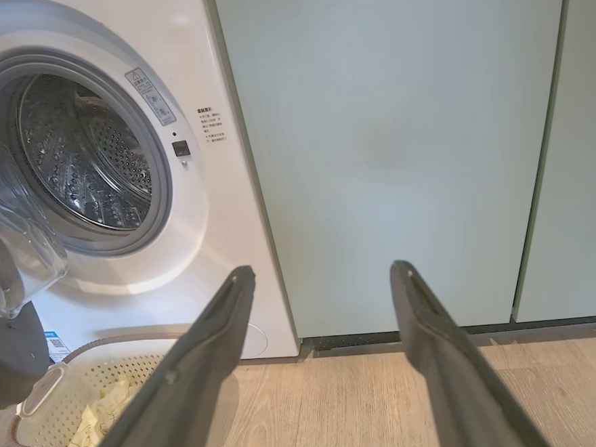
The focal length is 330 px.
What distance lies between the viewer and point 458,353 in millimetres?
69

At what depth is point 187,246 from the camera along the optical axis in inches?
23.67

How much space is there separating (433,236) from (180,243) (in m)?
0.433

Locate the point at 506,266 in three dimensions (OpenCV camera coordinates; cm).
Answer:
(35.6, 7.4, 53.9)

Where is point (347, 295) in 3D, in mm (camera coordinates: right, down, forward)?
(90, 133, 602)

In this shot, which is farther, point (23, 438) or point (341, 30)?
point (23, 438)

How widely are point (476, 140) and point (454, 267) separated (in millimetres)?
218

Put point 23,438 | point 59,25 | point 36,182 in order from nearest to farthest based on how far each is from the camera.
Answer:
point 59,25 → point 23,438 → point 36,182

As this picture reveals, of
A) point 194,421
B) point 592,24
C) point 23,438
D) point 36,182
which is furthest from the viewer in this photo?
point 36,182

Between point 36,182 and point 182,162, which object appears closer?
point 182,162

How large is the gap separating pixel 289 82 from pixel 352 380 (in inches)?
21.91

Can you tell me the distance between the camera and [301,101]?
451 mm

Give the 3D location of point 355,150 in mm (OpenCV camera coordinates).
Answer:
(81, -104, 474)

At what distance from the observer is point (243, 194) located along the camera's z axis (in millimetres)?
524

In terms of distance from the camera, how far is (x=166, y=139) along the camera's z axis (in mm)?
514

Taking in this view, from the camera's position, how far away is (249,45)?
42.6 centimetres

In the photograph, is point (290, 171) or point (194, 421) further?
point (290, 171)

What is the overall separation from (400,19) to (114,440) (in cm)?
46.6

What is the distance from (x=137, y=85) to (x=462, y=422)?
54.1 cm

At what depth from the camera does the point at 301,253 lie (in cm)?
56.9

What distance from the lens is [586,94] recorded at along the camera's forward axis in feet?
1.320

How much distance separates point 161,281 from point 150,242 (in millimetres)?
79

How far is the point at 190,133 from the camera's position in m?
0.501
